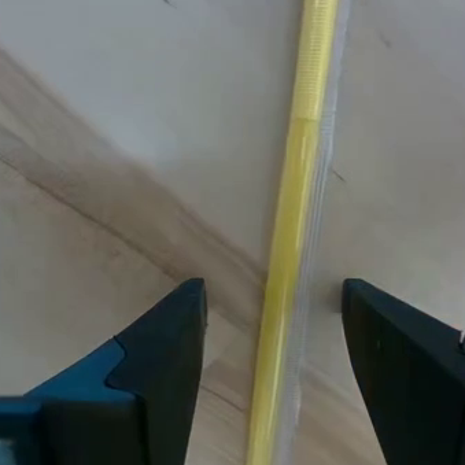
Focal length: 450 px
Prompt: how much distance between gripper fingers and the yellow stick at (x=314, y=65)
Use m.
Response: Approx. 0.055 meters.

